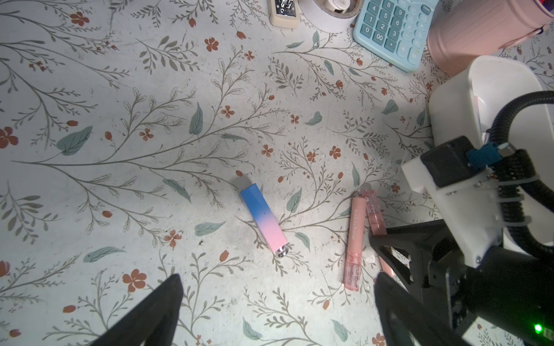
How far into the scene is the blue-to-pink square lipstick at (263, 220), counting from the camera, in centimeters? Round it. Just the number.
20

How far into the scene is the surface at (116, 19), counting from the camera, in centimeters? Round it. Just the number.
21

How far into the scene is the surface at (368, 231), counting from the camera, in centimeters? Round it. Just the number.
25

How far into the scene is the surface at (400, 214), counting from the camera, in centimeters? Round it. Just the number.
27

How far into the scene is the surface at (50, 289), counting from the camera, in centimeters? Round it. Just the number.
17

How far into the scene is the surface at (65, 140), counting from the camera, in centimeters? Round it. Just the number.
18

